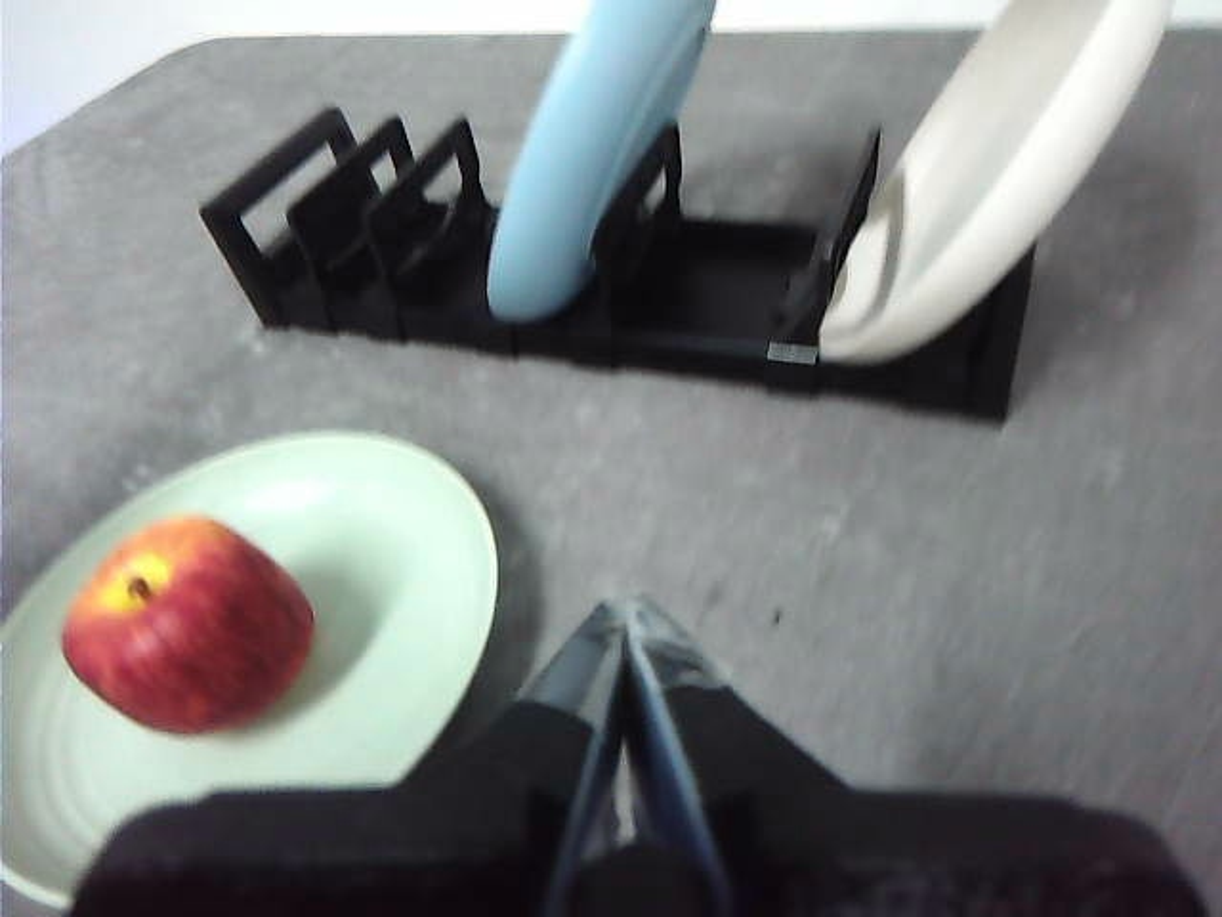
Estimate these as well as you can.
- Which way, left or right, should the plate at x=379, y=530 be dragged across the image to reach the apple?
- left
- Quick check: is the apple more than 1 inch wide?
- yep
